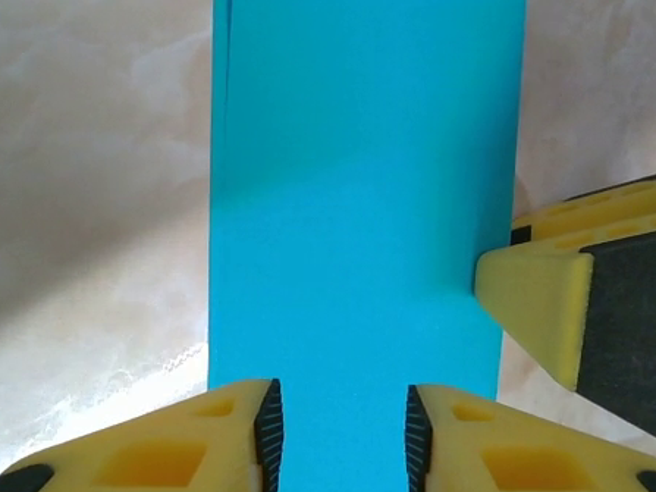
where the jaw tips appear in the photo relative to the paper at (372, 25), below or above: Below.
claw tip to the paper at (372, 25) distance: 98 mm.
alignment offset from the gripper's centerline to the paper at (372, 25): 7 mm to the right, then 46 mm up.
